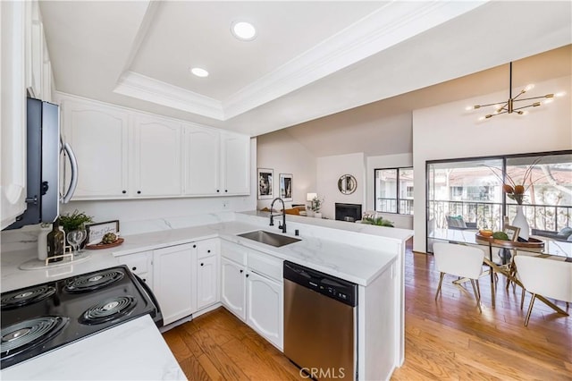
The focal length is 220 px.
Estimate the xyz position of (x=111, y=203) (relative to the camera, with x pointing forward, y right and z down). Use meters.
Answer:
(2.45, -1.98, 0.15)

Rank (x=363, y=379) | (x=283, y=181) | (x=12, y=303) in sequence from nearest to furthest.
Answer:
(x=12, y=303)
(x=363, y=379)
(x=283, y=181)

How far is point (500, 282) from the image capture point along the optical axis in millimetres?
3316

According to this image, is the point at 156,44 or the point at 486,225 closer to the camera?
the point at 156,44

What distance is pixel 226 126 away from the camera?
300cm

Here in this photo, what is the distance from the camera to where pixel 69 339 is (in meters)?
0.83

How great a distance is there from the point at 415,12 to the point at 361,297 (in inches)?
65.7

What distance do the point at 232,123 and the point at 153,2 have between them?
172cm

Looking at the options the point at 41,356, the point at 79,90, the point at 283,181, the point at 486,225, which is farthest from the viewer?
the point at 283,181

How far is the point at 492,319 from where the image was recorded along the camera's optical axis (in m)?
2.40

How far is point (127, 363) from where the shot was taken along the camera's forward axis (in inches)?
28.5

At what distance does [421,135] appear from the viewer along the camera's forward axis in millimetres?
4609

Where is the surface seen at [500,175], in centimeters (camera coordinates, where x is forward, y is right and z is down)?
(385, 383, -26)

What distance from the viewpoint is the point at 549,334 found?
7.01ft

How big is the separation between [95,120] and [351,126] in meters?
5.12

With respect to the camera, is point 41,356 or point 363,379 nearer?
point 41,356

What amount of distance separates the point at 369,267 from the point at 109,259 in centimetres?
201

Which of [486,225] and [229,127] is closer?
[229,127]

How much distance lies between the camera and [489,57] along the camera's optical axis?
145 centimetres

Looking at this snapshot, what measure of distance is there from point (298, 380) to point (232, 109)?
268 centimetres

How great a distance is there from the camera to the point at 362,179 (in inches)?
263

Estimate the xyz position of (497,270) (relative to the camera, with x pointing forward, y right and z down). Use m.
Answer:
(2.82, 2.75, 1.04)

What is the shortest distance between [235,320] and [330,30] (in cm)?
282
